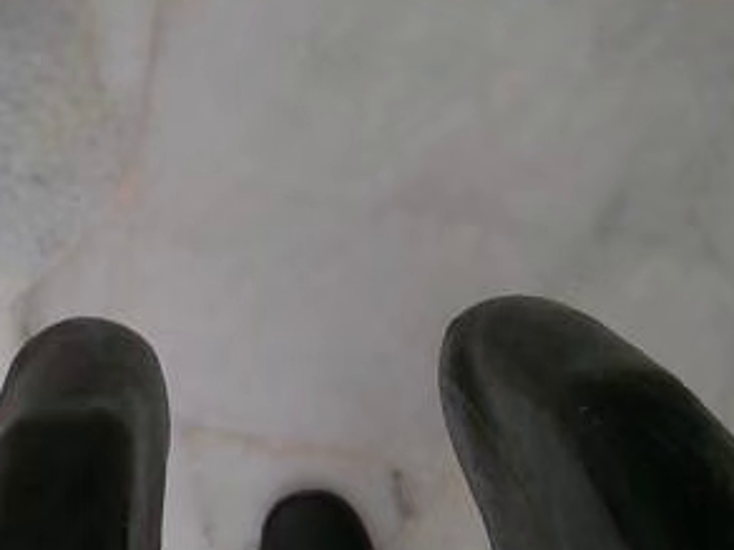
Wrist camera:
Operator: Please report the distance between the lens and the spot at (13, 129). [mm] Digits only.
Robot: 647
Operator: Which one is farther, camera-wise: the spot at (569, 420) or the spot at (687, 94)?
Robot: spot at (687, 94)
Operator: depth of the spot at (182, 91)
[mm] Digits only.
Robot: 653
